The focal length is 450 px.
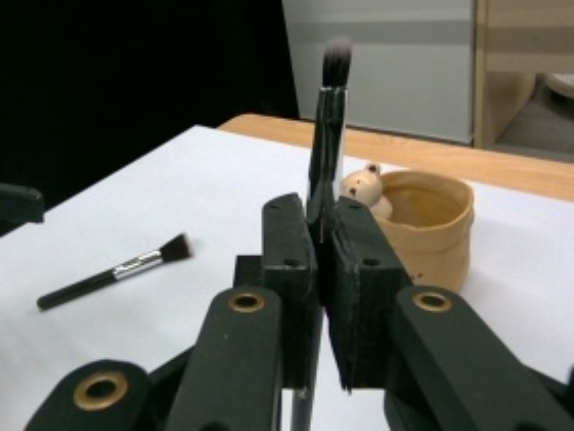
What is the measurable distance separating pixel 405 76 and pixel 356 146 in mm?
1091

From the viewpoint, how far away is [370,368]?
8.1 cm

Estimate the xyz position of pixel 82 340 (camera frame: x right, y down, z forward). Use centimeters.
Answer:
(-16.6, 10.1, 35.8)

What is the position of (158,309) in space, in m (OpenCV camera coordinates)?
(-0.108, 0.079, 0.373)

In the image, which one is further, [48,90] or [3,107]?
[48,90]

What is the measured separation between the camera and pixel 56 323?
1.248 ft

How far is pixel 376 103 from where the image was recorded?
5.481ft

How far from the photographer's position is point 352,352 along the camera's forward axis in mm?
80

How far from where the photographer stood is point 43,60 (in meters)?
1.204

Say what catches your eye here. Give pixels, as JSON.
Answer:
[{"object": "upright brush", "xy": [327, 133]}]

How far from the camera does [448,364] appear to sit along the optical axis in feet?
0.185

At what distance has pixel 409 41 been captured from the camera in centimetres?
147.0

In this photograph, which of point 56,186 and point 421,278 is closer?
point 421,278

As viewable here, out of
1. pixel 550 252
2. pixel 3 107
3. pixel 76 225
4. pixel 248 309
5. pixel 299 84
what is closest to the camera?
pixel 248 309

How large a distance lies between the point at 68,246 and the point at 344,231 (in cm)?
46.2

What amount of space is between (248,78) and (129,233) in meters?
1.268

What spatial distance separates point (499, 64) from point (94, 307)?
1412 millimetres

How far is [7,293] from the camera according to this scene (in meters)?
0.430
